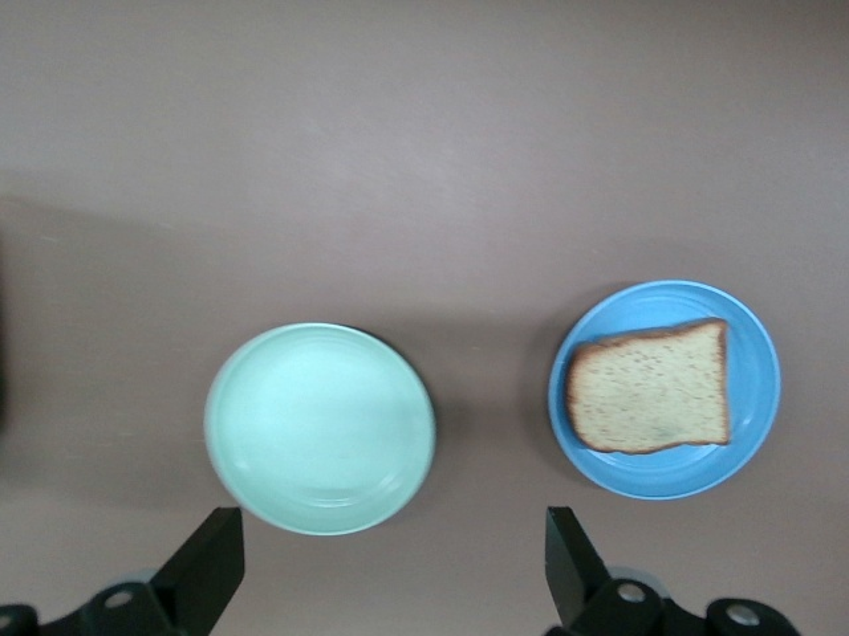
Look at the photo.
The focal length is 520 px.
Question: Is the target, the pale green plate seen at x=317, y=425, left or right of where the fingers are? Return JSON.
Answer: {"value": "left"}

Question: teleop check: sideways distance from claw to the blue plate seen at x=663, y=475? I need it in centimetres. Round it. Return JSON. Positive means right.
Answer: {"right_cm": 22}

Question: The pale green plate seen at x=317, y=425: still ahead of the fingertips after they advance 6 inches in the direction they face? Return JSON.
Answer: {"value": true}

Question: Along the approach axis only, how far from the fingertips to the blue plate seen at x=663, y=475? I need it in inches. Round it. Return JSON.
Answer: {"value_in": 12}

